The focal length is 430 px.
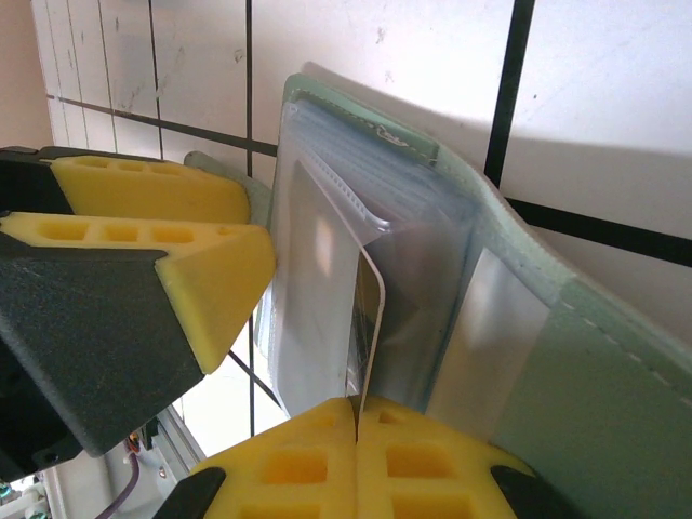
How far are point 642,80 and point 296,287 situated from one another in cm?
8.9

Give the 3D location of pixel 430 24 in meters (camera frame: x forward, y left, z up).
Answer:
(0.089, -0.018, 0.050)

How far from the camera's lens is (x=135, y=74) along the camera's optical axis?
9.49 inches

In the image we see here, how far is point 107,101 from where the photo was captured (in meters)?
0.30

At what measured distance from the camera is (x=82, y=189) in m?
0.14

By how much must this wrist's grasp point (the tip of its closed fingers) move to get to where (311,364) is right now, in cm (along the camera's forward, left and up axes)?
(2.6, 1.1, 0.6)

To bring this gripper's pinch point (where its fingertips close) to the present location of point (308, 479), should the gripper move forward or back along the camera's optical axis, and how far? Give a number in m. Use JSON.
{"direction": "back", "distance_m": 0.023}

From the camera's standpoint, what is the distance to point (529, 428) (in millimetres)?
76

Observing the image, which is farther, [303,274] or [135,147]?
[135,147]

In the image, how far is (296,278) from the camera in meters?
0.12

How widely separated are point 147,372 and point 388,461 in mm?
65

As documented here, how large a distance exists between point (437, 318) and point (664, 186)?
4.6 centimetres

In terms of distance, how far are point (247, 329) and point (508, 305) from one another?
0.428 ft

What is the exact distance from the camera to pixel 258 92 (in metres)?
0.14

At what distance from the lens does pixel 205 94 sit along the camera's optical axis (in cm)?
17.7

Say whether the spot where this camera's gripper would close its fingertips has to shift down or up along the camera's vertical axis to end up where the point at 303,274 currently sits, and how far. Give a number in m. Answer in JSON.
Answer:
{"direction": "up", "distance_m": 0.032}

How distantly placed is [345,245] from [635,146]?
0.06 meters

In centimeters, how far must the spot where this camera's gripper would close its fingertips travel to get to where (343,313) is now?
2.4

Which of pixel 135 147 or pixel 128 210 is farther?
pixel 135 147

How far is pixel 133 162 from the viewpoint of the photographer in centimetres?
15.3

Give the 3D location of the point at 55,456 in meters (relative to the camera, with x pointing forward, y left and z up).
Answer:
(0.111, 0.076, -0.051)

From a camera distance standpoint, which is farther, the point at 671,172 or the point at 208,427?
the point at 208,427

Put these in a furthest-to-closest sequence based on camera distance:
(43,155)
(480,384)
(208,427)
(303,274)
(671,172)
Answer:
(208,427) → (43,155) → (303,274) → (480,384) → (671,172)

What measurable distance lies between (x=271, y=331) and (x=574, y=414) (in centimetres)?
10.6

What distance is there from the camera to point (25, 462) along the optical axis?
10.8 centimetres

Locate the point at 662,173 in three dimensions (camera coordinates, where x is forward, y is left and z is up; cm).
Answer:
(6.3, -4.7, 1.3)

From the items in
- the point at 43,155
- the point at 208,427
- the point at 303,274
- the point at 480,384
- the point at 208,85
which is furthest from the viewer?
the point at 208,427
